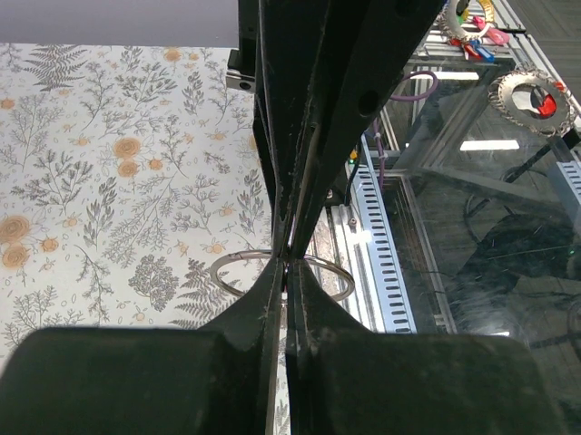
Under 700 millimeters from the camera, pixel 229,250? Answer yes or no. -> Yes.
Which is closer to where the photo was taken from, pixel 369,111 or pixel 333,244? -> pixel 369,111
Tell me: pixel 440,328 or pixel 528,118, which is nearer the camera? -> pixel 440,328
